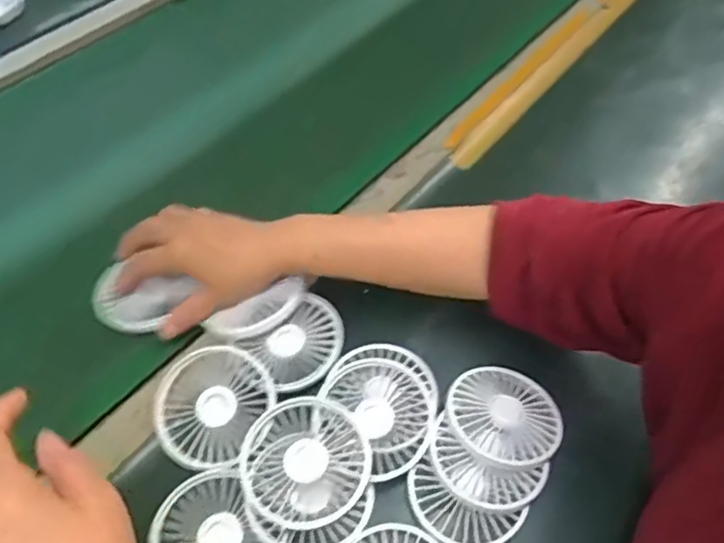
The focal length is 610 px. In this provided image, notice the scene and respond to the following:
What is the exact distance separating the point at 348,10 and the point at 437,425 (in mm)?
902

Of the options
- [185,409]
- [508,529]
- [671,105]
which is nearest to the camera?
[508,529]

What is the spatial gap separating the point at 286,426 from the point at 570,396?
23.6 cm

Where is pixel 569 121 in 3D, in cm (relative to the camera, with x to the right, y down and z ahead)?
(22.2, -16.0, 63.9)

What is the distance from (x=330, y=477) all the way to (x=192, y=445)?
109mm

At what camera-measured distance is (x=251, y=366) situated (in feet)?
1.57

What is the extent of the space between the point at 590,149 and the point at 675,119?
0.13 metres

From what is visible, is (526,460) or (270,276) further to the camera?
(270,276)

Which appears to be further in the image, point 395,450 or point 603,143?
point 603,143

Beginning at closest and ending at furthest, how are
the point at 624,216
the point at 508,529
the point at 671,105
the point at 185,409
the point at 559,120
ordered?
the point at 624,216, the point at 508,529, the point at 185,409, the point at 559,120, the point at 671,105

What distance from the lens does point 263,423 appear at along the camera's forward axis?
1.463ft

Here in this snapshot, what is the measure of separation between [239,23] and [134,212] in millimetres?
341

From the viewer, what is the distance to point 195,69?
89.1 centimetres

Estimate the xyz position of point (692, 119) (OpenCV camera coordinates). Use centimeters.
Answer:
(39.0, -18.0, 70.0)

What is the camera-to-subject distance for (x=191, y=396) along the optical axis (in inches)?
18.69

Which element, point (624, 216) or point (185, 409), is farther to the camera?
point (185, 409)

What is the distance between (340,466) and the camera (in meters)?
0.44

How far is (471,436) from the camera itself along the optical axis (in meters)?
0.45

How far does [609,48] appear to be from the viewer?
2.289 feet

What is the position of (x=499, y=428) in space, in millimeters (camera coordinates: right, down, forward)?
(103, 117, 451)

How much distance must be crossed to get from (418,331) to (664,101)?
1.448 ft

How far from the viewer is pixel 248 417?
46.5cm

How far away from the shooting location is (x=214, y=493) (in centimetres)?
44.4
